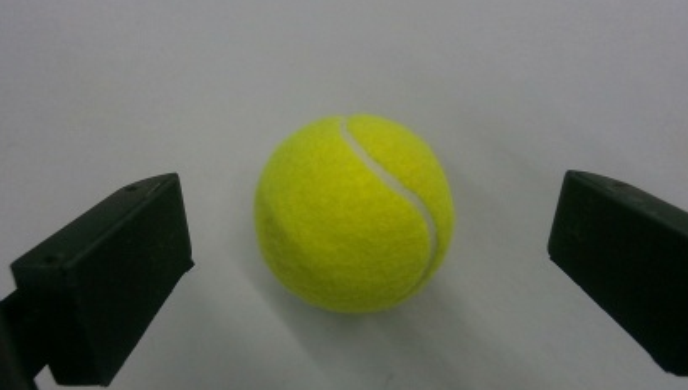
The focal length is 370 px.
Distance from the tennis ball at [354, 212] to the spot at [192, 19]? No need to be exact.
18 centimeters.
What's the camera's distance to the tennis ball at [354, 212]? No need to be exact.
10 centimeters.
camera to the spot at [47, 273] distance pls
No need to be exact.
5 centimeters.
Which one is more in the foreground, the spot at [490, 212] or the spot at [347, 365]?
The spot at [347, 365].
